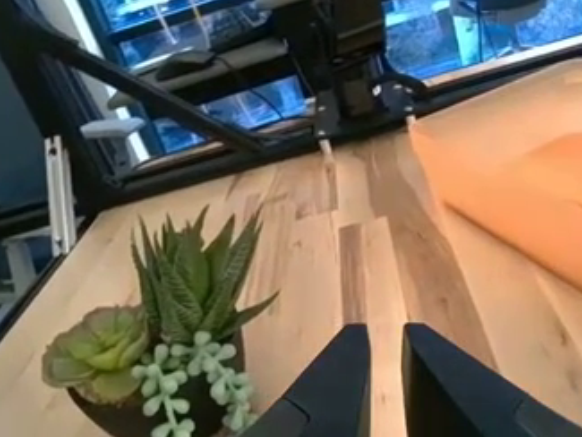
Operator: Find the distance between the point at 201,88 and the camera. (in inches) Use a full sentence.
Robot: Looking through the camera, the point at 201,88 is about 43.8 inches away.
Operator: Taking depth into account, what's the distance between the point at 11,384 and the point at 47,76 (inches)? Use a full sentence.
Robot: The actual distance between the point at 11,384 and the point at 47,76 is close to 15.2 inches.
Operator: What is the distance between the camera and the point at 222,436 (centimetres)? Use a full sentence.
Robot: The distance from the camera to the point at 222,436 is 31.2 centimetres.
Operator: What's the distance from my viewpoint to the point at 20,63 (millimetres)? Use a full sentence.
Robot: The point at 20,63 is at a depth of 693 millimetres.
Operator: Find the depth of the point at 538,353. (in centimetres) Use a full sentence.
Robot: The z-distance from the camera to the point at 538,353 is 31.0 centimetres.
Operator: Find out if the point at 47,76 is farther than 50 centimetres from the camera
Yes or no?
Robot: yes
